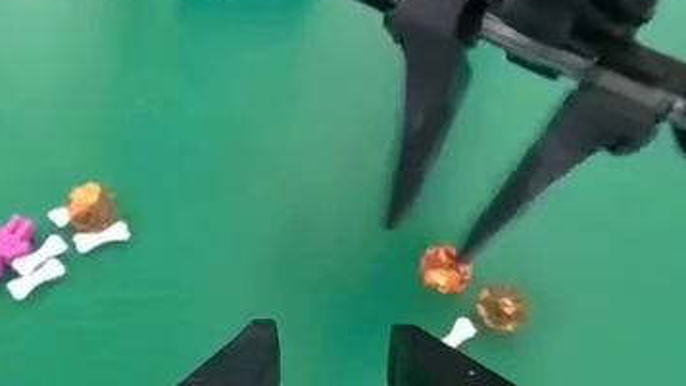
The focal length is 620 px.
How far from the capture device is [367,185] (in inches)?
13.64

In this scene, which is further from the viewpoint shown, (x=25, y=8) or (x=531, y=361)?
(x=25, y=8)

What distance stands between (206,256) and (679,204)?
0.269 metres

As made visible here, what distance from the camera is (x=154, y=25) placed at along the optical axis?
40.3cm

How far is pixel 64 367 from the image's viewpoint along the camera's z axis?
252 millimetres

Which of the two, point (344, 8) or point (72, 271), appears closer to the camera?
point (72, 271)

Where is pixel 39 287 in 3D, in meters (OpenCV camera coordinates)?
(-0.140, 0.043, 0.274)

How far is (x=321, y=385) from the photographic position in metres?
0.268

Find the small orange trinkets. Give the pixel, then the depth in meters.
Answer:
(441, 271), 0.310 meters

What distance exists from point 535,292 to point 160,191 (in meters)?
0.197

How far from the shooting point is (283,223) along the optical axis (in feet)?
1.052

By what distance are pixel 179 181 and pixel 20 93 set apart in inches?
4.48

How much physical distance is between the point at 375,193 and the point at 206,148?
9.6 cm

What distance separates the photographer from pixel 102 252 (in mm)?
291

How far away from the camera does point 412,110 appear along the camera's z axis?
243 mm

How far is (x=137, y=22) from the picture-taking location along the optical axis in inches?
15.85

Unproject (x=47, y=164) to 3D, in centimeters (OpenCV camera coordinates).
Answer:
(-15.7, -1.6, 31.8)

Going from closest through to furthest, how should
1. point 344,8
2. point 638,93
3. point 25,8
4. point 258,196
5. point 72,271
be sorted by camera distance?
point 638,93
point 72,271
point 258,196
point 25,8
point 344,8
